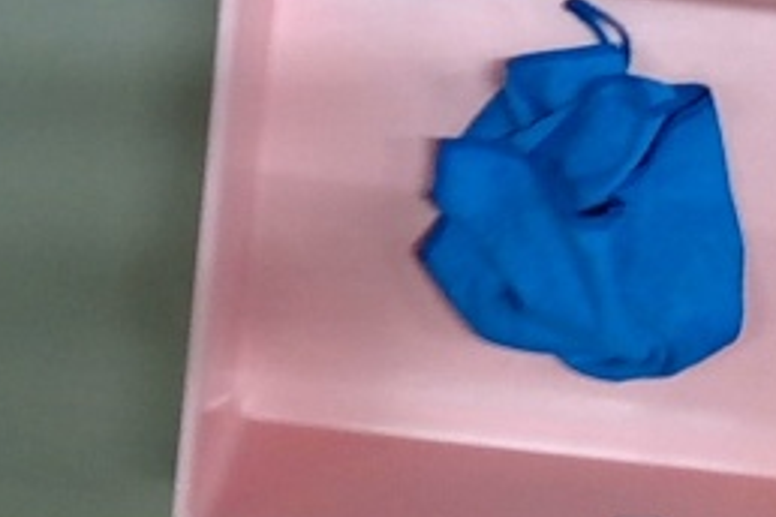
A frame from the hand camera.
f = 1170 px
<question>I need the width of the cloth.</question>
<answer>Around 0.144 m</answer>
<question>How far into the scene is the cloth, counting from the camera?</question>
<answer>Around 0.472 m</answer>
